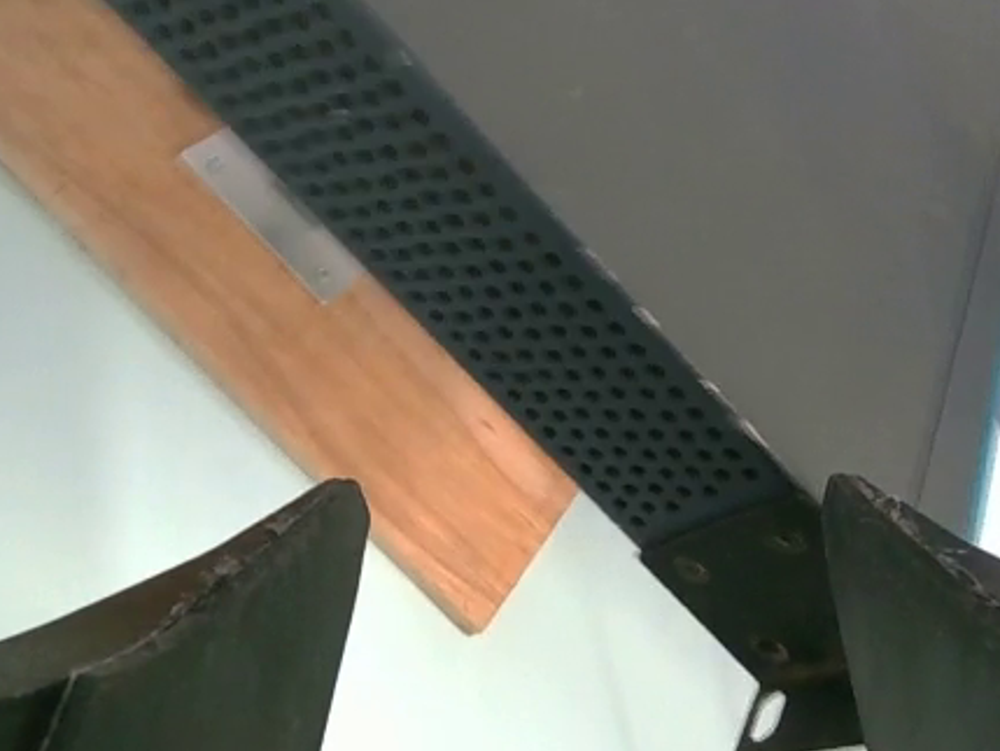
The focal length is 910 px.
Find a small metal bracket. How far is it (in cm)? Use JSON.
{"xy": [224, 162], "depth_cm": 45.6}
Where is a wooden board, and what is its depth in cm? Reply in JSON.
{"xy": [1, 31], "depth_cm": 40.7}
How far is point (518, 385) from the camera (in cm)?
16.5
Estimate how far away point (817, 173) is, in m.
0.197
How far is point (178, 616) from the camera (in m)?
0.089
